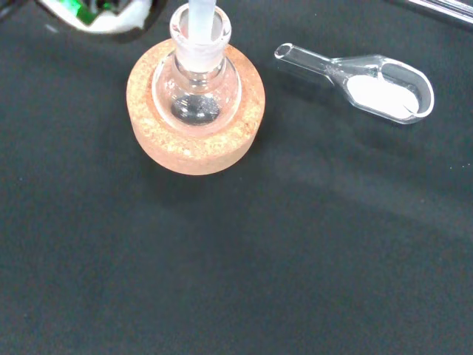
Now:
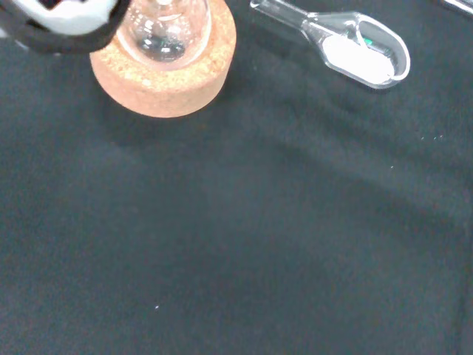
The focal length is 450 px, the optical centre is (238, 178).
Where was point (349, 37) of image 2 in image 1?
[372, 76]
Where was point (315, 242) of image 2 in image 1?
[354, 282]
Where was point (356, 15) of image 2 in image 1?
[380, 59]
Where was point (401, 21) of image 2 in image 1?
[422, 50]
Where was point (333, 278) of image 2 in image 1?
[374, 315]
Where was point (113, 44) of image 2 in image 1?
[154, 119]
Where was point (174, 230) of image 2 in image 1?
[222, 282]
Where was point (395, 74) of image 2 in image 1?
[420, 109]
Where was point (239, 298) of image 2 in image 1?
[288, 342]
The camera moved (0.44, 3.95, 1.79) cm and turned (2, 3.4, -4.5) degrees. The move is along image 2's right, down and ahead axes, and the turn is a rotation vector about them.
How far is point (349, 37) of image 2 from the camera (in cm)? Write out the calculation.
Same point in image 1: (372, 76)
Lens distortion: small
Corrected for the turn = (372, 76) rotated by (-2, -3.4, 4.5) degrees = (349, 103)
Parallax in y = 103 - 37 = 66 px
Pixels from centre = 103 - 178 = -75 px
Depth = (focal length * move down - pixels from centre * move ahead) / parallax = (450 * 3.95 - (-75) * 1.79) / 66 = (1777.5 - (-134.25)) / 66 = 1911.75 / 66 = 29.0 cm
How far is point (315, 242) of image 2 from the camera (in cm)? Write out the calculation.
Same point in image 1: (354, 282)
Lens distortion: small
Corrected for the turn = (354, 282) rotated by (-2, -3.4, 4.5) degrees = (318, 305)
Parallax in y = 305 - 242 = 63 px
Pixels from centre = 305 - 178 = 127 px
Depth = (focal length * move down - pixels from centre * move ahead) / parallax = (450 * 3.95 - 127 * 1.79) / 63 = (1777.5 - 227.33) / 63 = 1550.17 / 63 = 24.6 cm
